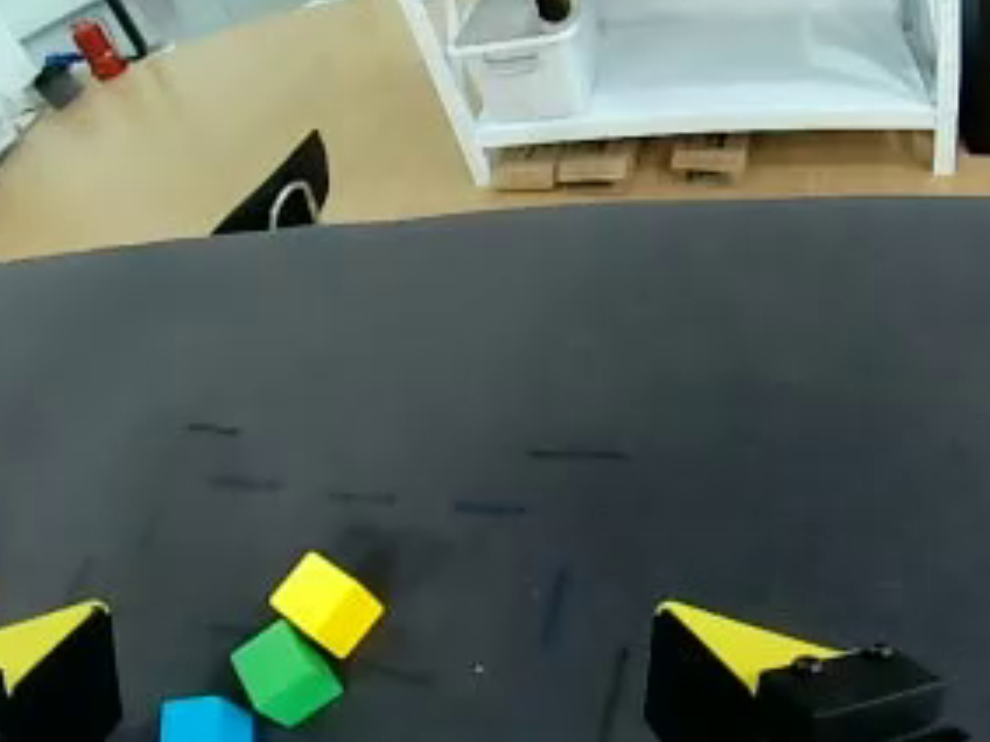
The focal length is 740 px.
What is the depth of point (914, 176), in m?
1.297
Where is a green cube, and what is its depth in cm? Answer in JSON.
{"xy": [288, 677], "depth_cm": 27.0}
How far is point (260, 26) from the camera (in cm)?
372.6
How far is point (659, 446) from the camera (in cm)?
31.3
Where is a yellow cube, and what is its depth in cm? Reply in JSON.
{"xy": [320, 593], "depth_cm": 29.3}
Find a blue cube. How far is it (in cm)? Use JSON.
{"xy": [201, 729], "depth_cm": 26.6}
